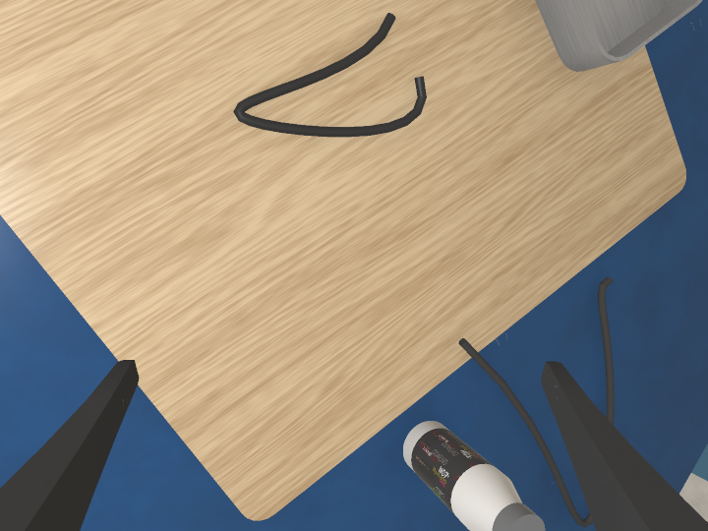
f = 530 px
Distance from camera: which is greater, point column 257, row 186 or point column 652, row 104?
point column 652, row 104
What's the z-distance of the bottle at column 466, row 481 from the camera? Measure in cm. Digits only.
36
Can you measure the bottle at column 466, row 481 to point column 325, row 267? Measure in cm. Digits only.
18
